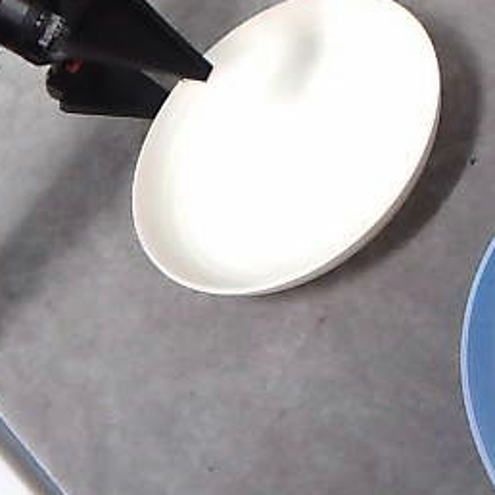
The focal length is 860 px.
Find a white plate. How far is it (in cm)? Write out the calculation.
Location: (275, 164)
Endpoints: (163, 270), (414, 19)
Size in the image = sqrt((414 - 163)^2 + (270 - 19)^2) = 355 px
True size ≈ 18.9 cm
Distance = focal length * true size / size in the image = 860 * 18.9 / 355 = 45.8 cm
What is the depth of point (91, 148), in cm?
60.1
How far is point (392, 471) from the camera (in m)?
0.364
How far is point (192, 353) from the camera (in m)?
0.455
